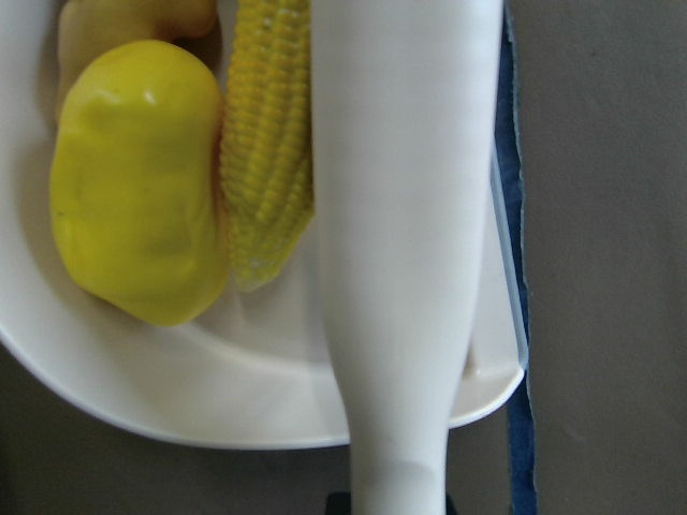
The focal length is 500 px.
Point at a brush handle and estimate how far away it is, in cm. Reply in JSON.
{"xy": [406, 69], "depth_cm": 8.8}
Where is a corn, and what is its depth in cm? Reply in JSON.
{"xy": [265, 160], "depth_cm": 14.1}
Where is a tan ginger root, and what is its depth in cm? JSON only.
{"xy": [93, 26], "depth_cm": 16.2}
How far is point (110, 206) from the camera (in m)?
0.146
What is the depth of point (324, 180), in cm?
10.0
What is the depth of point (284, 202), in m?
0.146
